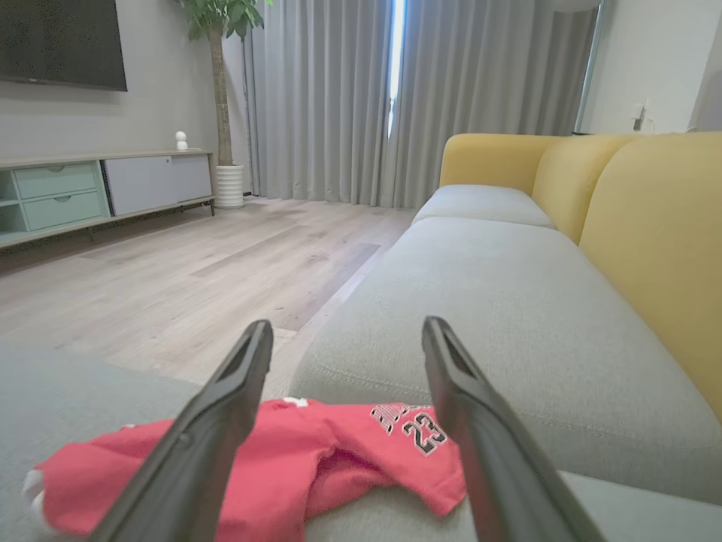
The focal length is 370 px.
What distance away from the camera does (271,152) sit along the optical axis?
3.740 meters

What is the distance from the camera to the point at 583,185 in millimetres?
1384

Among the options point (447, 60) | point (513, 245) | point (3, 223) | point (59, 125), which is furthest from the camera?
point (447, 60)

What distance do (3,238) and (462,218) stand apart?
2.011 meters

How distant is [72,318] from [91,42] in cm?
175.3

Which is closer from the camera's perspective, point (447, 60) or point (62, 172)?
point (62, 172)

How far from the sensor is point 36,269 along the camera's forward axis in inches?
67.10

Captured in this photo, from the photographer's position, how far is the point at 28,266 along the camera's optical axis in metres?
1.720

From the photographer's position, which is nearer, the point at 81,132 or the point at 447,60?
the point at 81,132

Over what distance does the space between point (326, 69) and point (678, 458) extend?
3658mm

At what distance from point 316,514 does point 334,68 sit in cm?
369.4

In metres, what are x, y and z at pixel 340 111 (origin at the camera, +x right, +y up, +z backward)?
(-0.192, 1.435, -3.473)

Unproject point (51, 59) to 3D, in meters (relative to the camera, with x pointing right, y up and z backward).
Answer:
(-1.620, 1.114, -1.898)

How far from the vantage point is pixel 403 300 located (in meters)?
0.671

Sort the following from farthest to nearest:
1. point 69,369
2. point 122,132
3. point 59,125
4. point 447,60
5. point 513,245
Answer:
point 447,60
point 122,132
point 59,125
point 513,245
point 69,369

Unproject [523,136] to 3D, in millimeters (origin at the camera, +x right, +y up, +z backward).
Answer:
(1020, 843, -2463)

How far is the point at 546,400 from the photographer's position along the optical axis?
458 mm

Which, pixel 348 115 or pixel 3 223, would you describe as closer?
pixel 3 223

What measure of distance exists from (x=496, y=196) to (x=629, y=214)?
1.011 metres

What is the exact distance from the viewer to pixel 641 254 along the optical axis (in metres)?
0.854

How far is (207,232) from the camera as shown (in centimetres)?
243.7

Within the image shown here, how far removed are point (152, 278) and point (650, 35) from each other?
2538 mm

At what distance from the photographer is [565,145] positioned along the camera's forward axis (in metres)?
1.863
